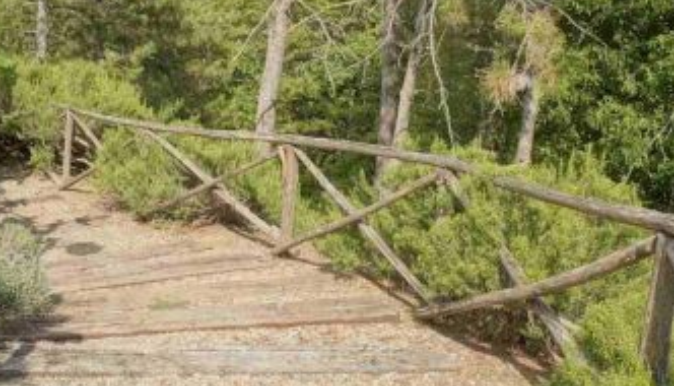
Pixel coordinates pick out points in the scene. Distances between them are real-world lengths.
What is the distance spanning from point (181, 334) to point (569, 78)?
25.9 feet

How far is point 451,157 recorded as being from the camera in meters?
4.73

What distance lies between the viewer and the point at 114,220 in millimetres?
7644

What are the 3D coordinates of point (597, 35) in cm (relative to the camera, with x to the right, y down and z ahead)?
(356, -221, 1087)

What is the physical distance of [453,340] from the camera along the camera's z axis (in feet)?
14.7

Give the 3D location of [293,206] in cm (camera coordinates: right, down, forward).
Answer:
(-37, 10, 615)

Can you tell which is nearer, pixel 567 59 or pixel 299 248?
pixel 299 248

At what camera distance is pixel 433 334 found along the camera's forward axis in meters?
4.56

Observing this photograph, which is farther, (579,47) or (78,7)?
(78,7)

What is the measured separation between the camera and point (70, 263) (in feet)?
20.2

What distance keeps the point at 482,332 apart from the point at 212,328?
1.58 meters

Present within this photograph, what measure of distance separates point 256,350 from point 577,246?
178 cm

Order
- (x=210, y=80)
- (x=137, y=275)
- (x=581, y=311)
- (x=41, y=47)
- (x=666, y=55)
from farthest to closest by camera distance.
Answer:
(x=210, y=80) > (x=41, y=47) > (x=666, y=55) > (x=137, y=275) > (x=581, y=311)

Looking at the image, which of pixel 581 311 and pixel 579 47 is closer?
pixel 581 311

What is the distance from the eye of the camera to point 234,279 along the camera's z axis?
565cm

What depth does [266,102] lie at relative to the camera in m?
8.48

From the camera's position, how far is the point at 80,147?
993 cm

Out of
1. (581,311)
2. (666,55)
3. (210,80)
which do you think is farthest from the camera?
(210,80)

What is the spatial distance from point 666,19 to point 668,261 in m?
8.51

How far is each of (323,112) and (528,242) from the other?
15.6 metres

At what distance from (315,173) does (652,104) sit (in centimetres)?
643

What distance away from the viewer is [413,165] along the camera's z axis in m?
5.29

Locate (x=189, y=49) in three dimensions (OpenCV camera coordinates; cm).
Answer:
(-351, -340, 1730)
